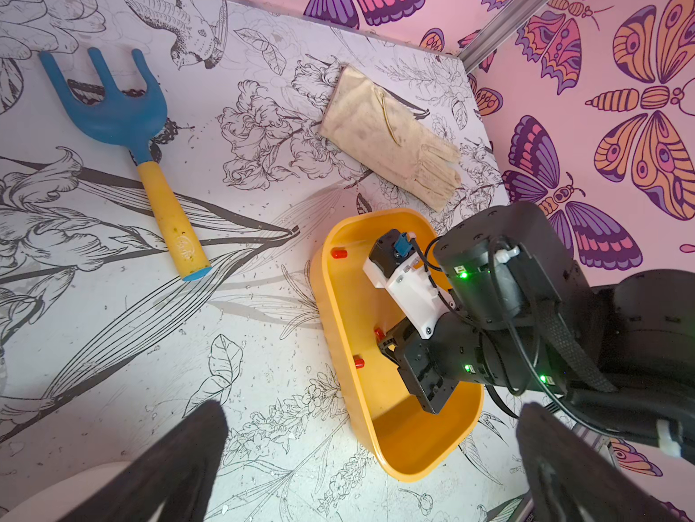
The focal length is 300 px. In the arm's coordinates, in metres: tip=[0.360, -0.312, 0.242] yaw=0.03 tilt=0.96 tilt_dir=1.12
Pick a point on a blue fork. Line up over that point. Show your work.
Blue fork: at (112, 111)
Where the gripper would land: (235, 383)
Error right in the image ≈ -0.131 m
Error up in the image ≈ 0.206 m
Image right, in the arm's axes = (cos(yaw), sin(yaw)) = (cos(0.03), sin(0.03)) = (1.000, 0.030)
Image up, in the arm's axes = (-sin(yaw), cos(yaw)) = (-0.030, 1.000)
Move = error right · image right + error up · image up = -0.131 · (1.000, 0.030) + 0.206 · (-0.030, 1.000) = (-0.137, 0.202) m
Goal = tip + move = (0.360, -0.312) + (-0.137, 0.202) = (0.223, -0.110) m
Distance to move = √((-0.137)² + 0.202²) = 0.244 m
Lined up before the move (within 0.02 m)? 0.244 ≥ 0.02, so no
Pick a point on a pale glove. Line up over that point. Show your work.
Pale glove: at (390, 135)
Where the gripper would land: (235, 383)
Error right in the image ≈ 0.174 m
Error up in the image ≈ 0.324 m
Image right, in the arm's axes = (cos(yaw), sin(yaw)) = (cos(0.03), sin(0.03)) = (1.000, 0.030)
Image up, in the arm's axes = (-sin(yaw), cos(yaw)) = (-0.030, 1.000)
Move = error right · image right + error up · image up = 0.174 · (1.000, 0.030) + 0.324 · (-0.030, 1.000) = (0.164, 0.329) m
Goal = tip + move = (0.360, -0.312) + (0.164, 0.329) = (0.524, 0.017) m
Distance to move = √(0.164² + 0.329²) = 0.368 m
Lined up before the move (within 0.02 m)? 0.368 ≥ 0.02, so no
